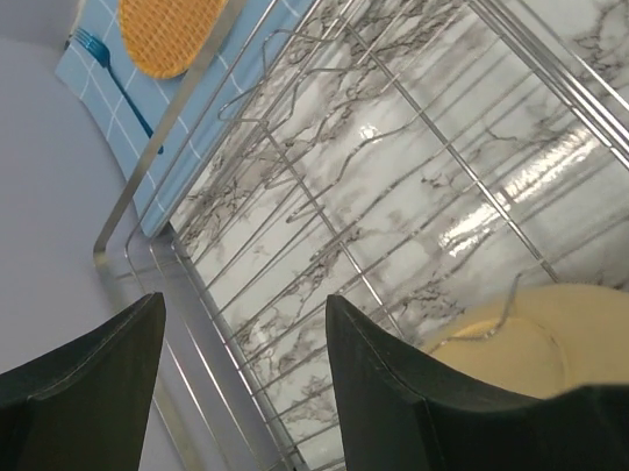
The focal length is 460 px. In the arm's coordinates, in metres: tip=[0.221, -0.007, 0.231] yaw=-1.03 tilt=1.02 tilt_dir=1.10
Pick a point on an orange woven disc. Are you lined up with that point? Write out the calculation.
Orange woven disc: at (171, 1)
Going straight down, the gripper lands at: (462, 256)
Gap right in the picture ≈ -0.290 m
Gap up in the picture ≈ 0.253 m
Picture right, in the arm's axes = (cos(yaw), sin(yaw)) = (cos(-1.03), sin(-1.03)) = (0.515, -0.857)
Picture up, in the arm's axes = (-sin(yaw), cos(yaw)) = (0.857, 0.515)
Move = gap right × picture right + gap up × picture up = -0.290 × (0.515, -0.857) + 0.253 × (0.857, 0.515) = (0.067, 0.379) m
Target = tip + move = (0.221, -0.007) + (0.067, 0.379) = (0.288, 0.372) m
Length of the move = √(0.067² + 0.379²) = 0.385 m
Lined up (within 0.02 m)? 0.385 ≥ 0.02, so no
